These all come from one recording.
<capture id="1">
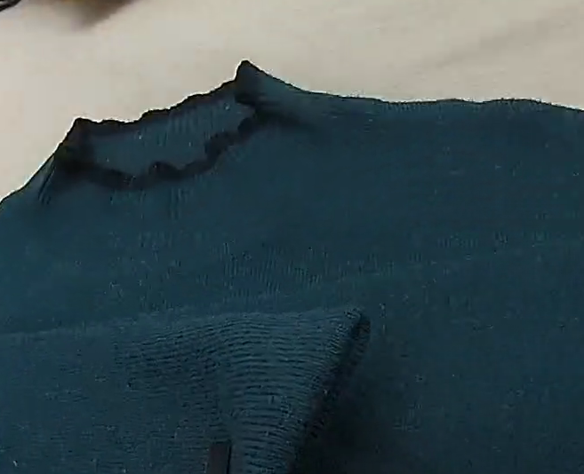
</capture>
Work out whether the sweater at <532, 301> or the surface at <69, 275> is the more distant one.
surface at <69, 275>
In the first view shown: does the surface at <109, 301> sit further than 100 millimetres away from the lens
Yep
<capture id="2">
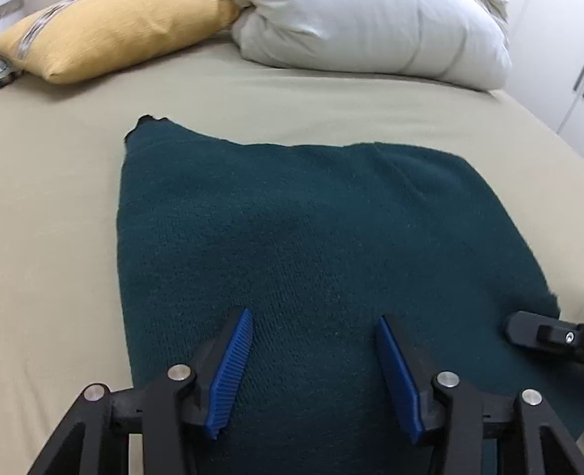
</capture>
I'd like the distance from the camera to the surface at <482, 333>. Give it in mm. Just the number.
136
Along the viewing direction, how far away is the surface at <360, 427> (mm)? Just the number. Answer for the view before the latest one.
120
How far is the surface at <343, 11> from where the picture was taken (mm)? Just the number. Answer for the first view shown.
230
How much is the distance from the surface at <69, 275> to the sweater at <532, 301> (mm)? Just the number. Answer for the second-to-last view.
151
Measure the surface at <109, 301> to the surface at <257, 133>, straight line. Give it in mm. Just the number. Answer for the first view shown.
77
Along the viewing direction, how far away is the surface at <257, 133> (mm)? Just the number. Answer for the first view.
194
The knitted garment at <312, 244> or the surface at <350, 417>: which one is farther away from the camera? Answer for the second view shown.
knitted garment at <312, 244>
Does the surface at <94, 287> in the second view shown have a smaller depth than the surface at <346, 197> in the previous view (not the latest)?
Yep
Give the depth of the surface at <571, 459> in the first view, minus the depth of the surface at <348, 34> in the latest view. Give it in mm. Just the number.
-196
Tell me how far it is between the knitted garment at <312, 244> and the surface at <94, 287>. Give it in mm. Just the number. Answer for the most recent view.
111
